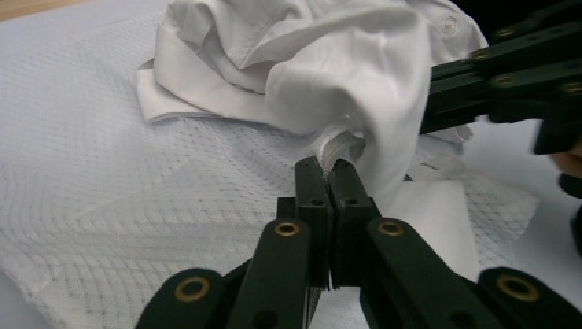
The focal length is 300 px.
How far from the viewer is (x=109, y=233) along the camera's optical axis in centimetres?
16.8

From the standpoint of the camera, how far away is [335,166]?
10.0 centimetres

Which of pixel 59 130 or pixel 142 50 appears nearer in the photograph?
pixel 59 130

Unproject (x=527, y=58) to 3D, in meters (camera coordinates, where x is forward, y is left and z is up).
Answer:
(0.132, -0.106, 0.048)

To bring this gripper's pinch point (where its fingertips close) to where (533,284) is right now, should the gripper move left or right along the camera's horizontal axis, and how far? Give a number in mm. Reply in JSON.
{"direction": "right", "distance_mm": 37}

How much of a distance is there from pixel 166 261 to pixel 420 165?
0.630 feet

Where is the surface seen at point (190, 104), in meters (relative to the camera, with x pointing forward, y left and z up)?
(0.225, 0.076, 0.045)

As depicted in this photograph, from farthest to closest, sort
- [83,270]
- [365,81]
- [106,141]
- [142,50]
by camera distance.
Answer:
[142,50] → [106,141] → [83,270] → [365,81]

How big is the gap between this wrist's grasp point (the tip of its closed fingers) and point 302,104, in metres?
0.03

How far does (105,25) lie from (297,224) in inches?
12.72

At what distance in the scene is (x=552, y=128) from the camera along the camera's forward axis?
0.407 ft

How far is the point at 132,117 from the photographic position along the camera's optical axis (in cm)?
22.4

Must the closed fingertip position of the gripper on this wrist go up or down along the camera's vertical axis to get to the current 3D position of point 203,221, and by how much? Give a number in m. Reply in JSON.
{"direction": "down", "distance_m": 0.027}

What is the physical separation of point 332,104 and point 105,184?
0.16 meters

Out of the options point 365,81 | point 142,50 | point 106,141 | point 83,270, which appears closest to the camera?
point 365,81

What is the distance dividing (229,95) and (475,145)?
0.22 m

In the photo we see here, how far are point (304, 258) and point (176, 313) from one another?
25 mm

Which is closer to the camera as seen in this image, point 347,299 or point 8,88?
point 347,299

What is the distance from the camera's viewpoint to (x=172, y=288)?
0.06m

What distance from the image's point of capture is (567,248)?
0.21m

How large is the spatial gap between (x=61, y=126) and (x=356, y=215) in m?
0.23

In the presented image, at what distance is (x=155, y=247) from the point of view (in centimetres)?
16.8

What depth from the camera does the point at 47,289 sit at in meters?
0.15

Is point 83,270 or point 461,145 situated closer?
point 83,270

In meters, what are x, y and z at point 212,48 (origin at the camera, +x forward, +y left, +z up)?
(0.209, 0.056, 0.082)

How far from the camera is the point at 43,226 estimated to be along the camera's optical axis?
167 millimetres

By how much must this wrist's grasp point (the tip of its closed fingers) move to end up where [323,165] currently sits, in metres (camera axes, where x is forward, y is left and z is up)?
(-0.007, -0.002, 0.007)
